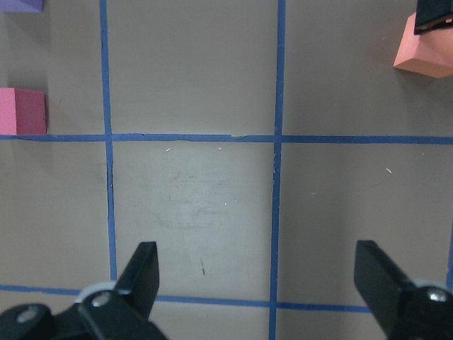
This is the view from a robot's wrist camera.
In the wrist view, how should the gripper be shifted to sit in line with the orange block located at <425, 54>, in centimetres? right 19.6 cm; up 11.9 cm
How far forward, along the gripper's axis, is the orange block located at <425, 54> from the tips of the jaws, in centimetres? 23.7 cm
